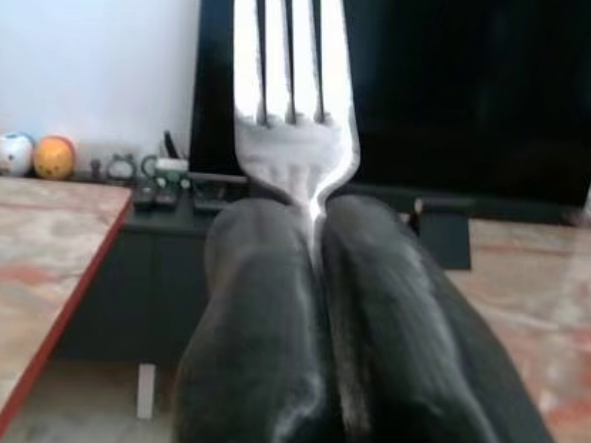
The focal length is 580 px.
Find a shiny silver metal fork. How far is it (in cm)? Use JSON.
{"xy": [298, 144], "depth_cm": 11.4}
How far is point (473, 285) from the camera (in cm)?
61.6
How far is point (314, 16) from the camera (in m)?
0.14
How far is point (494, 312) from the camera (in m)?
0.55
